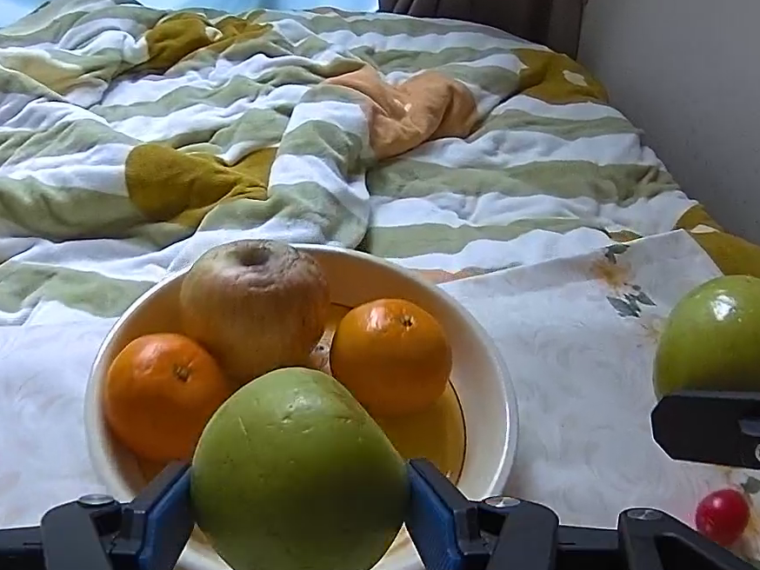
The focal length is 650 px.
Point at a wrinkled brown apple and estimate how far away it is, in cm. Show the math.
Pixel: (255, 299)
Edges: (183, 328), (327, 286)
Span in the image = sqrt((327 - 183)**2 + (328 - 286)**2) = 150 px
Real span ~ 6.9 cm
Distance = focal length * real span / span in the image = 650 * 6.9 / 150 = 29.9 cm
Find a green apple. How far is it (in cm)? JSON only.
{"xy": [298, 487], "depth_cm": 11.7}
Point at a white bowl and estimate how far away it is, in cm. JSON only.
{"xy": [356, 275], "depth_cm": 35.2}
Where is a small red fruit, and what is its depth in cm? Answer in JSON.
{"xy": [723, 515], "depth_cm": 26.0}
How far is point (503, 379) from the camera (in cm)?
29.7
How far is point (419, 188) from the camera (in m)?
0.790
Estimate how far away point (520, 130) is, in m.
0.868
